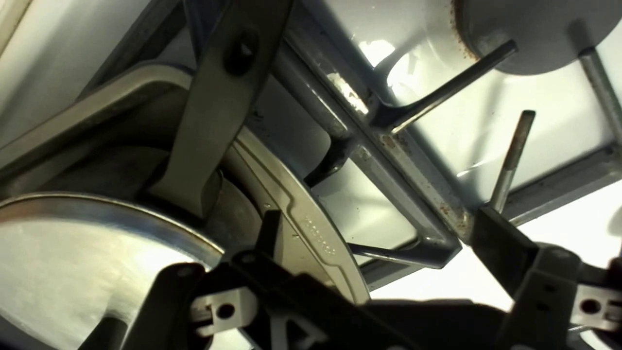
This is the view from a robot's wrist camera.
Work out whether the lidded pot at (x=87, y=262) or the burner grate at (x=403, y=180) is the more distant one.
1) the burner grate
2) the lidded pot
1

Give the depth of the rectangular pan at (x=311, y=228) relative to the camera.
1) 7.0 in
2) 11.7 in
1

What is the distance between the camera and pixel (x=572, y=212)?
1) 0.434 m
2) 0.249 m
2

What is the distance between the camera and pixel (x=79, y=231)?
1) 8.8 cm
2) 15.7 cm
2

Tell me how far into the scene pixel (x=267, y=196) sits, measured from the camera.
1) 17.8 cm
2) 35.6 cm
1

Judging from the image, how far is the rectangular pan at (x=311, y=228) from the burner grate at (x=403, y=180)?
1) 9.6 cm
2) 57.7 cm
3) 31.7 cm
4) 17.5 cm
1

